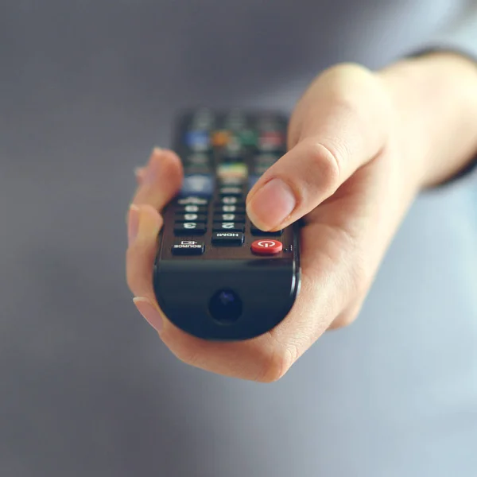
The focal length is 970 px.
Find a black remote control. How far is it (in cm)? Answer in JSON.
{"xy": [222, 233], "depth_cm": 37.1}
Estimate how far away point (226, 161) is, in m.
0.477
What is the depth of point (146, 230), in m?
0.406
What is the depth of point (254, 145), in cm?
50.2
